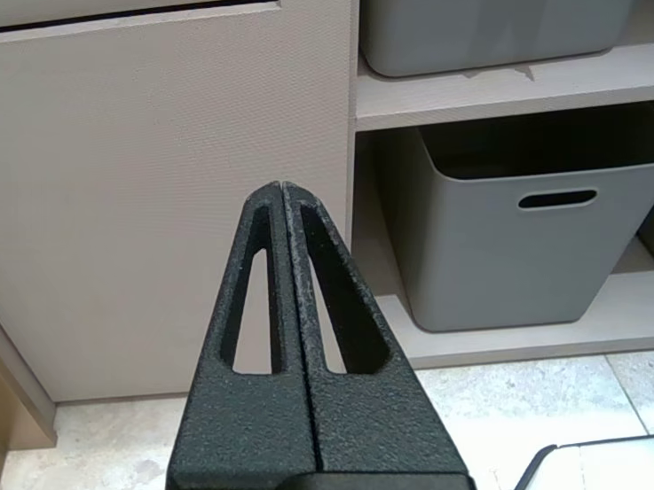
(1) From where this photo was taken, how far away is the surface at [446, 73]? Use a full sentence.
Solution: The camera sees the surface at [446, 73] at a depth of 57 centimeters.
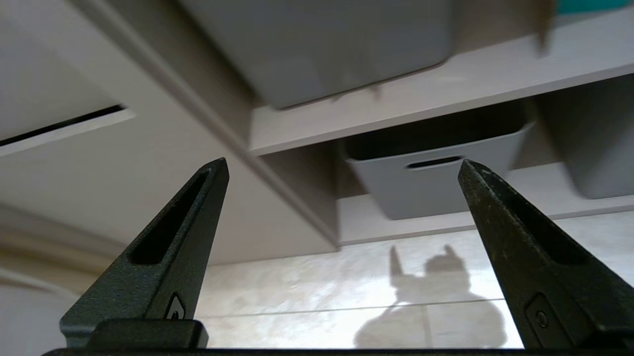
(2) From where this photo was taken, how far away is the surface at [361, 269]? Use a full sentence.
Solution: The camera sees the surface at [361, 269] at a depth of 74 centimeters.
